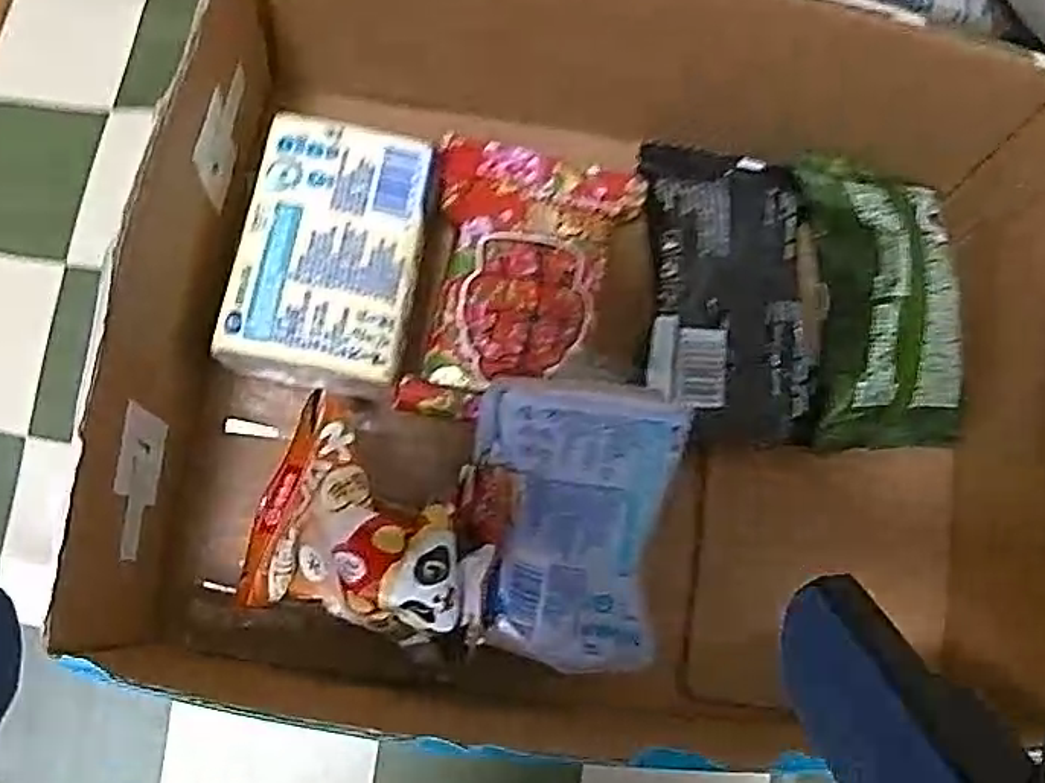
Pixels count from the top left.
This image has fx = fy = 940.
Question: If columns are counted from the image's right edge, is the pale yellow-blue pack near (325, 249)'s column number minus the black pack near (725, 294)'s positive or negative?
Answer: positive

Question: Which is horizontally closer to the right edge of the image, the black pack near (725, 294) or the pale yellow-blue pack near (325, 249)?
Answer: the black pack

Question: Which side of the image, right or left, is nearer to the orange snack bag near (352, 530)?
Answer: left

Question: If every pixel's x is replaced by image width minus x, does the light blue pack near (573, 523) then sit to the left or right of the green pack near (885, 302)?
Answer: right

